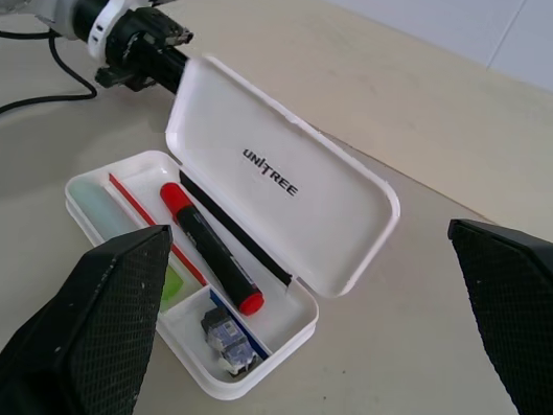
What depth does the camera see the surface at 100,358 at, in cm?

Looks like 6.5 centimeters.

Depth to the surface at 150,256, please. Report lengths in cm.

I'd say 8.8 centimeters.

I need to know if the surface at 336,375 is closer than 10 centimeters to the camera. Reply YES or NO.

NO

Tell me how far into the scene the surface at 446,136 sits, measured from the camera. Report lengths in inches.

Looks like 17.5 inches.

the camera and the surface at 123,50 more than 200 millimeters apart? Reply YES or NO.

YES

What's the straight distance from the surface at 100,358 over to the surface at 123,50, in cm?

My estimate is 30.1 centimeters.

